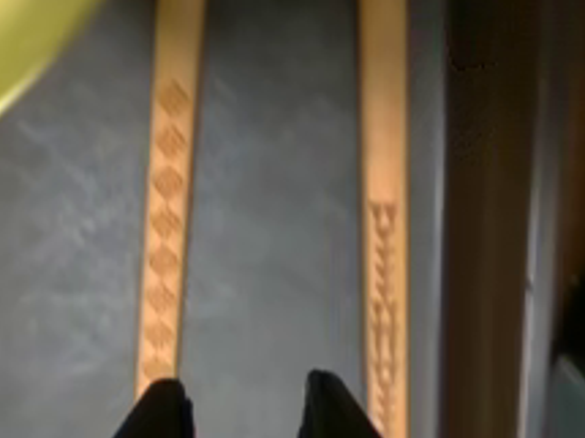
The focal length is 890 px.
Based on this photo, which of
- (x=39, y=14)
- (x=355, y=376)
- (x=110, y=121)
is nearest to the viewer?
(x=39, y=14)

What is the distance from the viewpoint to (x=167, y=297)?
0.516ft

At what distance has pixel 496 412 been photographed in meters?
0.167

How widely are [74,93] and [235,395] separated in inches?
2.49

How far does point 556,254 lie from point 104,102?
0.265 ft

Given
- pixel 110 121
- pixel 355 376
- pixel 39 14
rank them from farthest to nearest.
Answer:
pixel 355 376 → pixel 110 121 → pixel 39 14

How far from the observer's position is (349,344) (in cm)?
16.3

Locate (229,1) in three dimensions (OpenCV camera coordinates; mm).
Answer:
(-10, -35, 137)

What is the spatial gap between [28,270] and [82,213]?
0.015m

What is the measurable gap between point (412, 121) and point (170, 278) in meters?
0.050

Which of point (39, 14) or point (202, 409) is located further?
point (202, 409)

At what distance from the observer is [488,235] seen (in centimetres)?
15.4

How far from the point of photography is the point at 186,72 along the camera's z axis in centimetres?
14.1

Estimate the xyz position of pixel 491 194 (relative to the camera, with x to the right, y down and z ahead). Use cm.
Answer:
(3.3, -0.4, 15.1)

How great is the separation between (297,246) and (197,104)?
31mm

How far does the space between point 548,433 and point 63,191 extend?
96 millimetres

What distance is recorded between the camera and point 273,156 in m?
0.148

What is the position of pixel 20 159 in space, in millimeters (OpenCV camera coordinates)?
(-46, -10, 146)

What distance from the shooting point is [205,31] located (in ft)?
0.456

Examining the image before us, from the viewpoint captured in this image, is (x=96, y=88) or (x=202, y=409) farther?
(x=202, y=409)

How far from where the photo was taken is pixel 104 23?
0.452 feet

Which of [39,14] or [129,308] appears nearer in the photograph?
[39,14]

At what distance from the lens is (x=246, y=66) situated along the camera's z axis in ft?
0.465
